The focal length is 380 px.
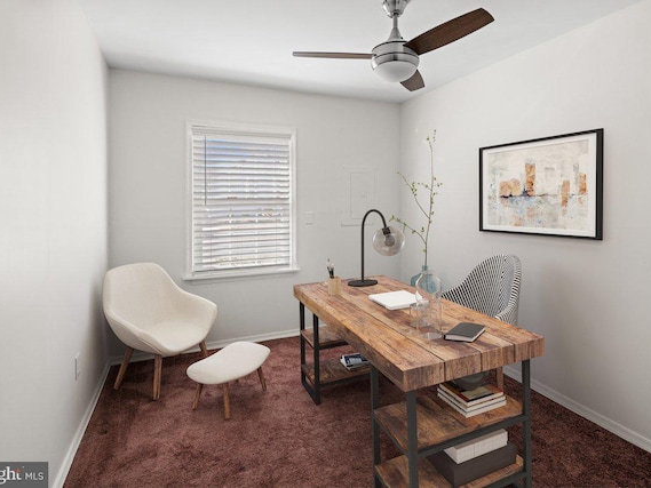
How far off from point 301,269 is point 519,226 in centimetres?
213

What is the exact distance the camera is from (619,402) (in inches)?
88.5

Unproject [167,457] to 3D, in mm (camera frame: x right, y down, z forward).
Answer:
(-862, 1172, 2087)

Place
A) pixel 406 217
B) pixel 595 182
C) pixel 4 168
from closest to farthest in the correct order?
pixel 4 168
pixel 595 182
pixel 406 217

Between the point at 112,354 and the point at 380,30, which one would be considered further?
the point at 112,354

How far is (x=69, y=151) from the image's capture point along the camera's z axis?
6.84 ft

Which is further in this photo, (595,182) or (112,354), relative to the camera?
(112,354)

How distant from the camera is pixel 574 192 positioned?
2.46 metres

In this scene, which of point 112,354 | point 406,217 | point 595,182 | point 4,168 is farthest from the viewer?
point 406,217

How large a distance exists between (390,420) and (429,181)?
2751mm

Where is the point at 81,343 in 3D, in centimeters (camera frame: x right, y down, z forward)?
(-150, 62, 237)

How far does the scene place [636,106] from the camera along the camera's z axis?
6.96 feet

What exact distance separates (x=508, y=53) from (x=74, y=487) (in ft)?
12.7

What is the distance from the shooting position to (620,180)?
222cm

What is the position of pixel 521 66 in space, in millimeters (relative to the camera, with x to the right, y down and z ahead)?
(1504, -1360, 2847)

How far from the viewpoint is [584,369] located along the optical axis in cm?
245

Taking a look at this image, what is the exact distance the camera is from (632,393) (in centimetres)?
219

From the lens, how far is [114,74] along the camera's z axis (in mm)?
3287

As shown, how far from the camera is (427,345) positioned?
1.61 metres

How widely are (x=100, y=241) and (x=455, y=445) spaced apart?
2.81 meters

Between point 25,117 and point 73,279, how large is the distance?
1020 millimetres

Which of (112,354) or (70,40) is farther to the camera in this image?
(112,354)

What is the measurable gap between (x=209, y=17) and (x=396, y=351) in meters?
2.30
